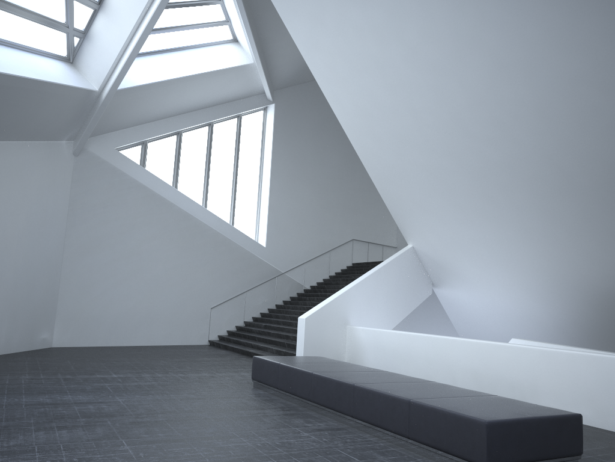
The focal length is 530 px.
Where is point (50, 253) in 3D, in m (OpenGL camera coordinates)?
(-7.13, -0.63, -14.78)

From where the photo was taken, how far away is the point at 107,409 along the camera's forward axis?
742cm

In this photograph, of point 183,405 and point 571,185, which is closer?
point 183,405

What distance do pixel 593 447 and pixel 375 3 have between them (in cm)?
809

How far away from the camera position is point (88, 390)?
8.80 metres

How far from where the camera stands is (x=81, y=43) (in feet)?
45.6

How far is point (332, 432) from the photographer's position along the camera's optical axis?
6802 mm

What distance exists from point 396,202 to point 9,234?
10.4m

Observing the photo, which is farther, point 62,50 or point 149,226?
point 149,226

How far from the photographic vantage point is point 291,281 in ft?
71.1

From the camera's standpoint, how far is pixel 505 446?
5.26 metres

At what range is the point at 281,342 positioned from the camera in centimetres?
1531

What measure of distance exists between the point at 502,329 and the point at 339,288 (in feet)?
19.9

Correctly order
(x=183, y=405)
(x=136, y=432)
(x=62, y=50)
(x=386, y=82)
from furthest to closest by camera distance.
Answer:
(x=62, y=50)
(x=386, y=82)
(x=183, y=405)
(x=136, y=432)

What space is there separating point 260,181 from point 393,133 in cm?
929

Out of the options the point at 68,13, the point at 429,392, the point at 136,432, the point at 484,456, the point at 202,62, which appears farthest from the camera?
the point at 202,62

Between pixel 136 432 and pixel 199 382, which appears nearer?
pixel 136 432

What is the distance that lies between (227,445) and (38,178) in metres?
10.8

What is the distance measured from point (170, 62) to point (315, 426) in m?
13.0

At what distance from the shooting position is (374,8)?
10133mm

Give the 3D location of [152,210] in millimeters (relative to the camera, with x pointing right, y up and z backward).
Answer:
(-5085, 681, -17514)

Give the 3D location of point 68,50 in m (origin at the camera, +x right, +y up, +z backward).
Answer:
(-6.18, 4.64, -13.74)

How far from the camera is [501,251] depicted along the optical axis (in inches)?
533
